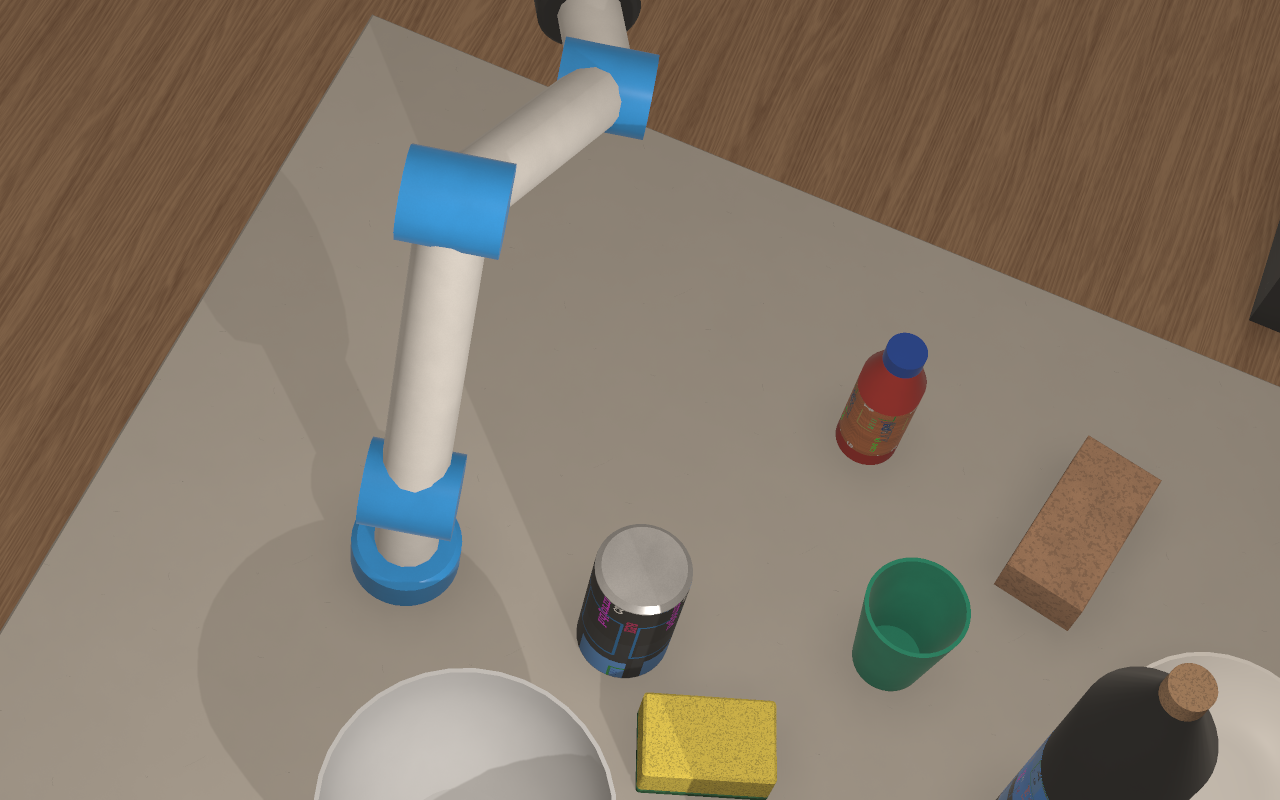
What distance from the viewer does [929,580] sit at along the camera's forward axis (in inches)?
61.94

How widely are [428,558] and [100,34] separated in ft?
4.228

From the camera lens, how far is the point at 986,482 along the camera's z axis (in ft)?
5.583

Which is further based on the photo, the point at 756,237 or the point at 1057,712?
the point at 756,237

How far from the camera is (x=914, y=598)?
159.6cm

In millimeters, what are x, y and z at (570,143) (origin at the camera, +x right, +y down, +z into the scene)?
(-44, -164, 1440)

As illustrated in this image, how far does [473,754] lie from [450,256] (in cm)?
37.1

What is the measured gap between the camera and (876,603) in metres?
1.593

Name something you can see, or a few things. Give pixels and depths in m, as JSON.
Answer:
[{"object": "bottle", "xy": [883, 400], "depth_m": 1.614}, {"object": "sponge", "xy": [706, 746], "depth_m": 1.531}]

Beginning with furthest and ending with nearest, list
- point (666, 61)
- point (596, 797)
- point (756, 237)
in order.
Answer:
point (666, 61)
point (756, 237)
point (596, 797)

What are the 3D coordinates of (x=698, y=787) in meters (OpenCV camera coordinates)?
(0.040, 0.264, 1.536)

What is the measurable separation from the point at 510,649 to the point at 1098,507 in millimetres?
445

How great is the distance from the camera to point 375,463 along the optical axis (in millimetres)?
1485

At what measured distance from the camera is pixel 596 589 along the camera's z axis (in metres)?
1.499

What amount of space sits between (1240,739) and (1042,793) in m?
0.265

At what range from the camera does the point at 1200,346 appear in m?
2.633

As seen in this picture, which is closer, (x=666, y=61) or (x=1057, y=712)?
(x=1057, y=712)

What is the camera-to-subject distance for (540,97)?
4.759 feet
